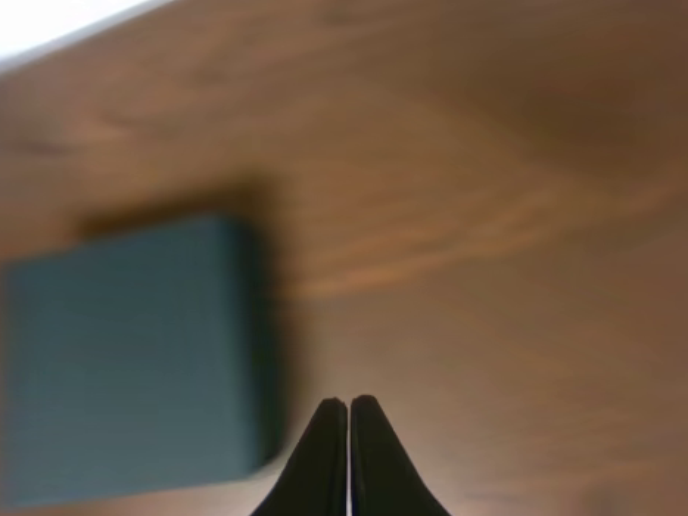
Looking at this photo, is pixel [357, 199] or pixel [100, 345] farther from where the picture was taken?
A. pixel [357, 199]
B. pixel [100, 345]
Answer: A. pixel [357, 199]
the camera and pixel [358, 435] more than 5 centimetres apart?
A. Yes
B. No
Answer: A. Yes
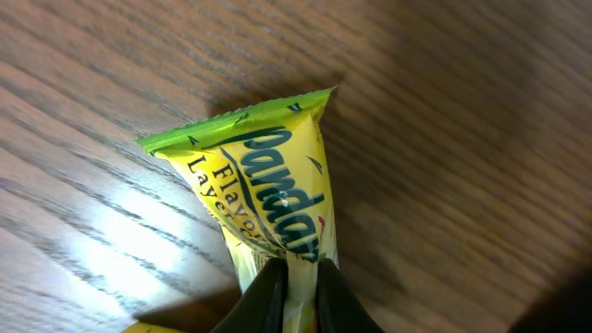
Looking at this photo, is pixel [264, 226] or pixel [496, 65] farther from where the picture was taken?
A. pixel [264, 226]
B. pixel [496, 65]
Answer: B. pixel [496, 65]
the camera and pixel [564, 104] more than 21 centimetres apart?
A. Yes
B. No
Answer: B. No
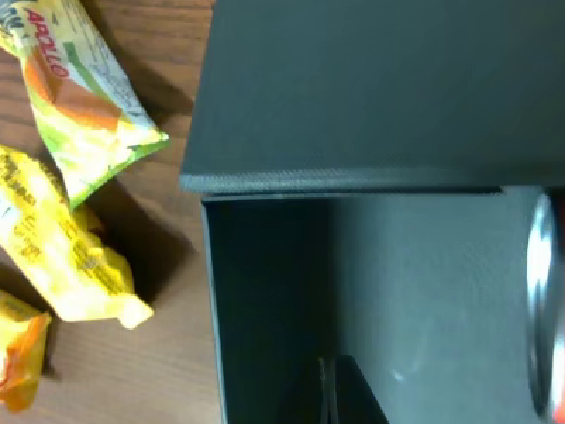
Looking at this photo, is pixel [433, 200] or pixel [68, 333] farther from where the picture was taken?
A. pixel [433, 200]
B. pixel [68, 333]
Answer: B. pixel [68, 333]
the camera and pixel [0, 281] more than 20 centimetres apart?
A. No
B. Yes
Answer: B. Yes
